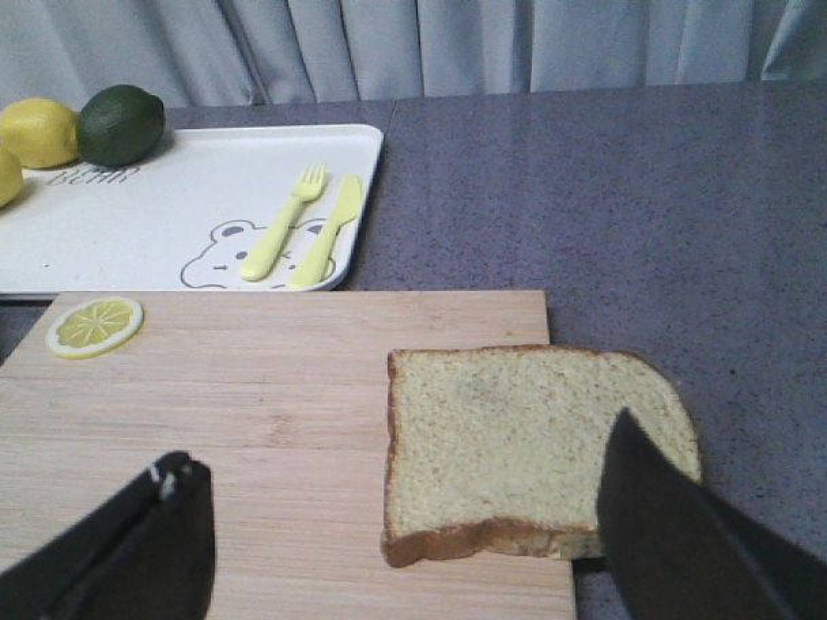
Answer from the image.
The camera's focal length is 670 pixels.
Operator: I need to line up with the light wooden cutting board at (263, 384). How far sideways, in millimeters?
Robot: left by 75 mm
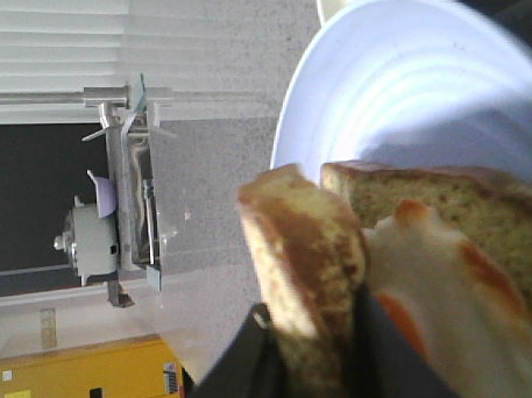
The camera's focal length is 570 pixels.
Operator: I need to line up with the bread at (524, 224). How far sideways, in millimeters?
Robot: right by 46 mm
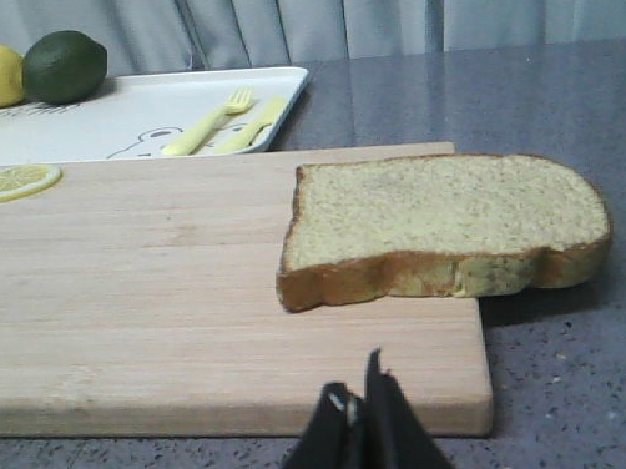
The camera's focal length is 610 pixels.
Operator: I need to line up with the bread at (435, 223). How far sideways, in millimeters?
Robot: right by 33 mm
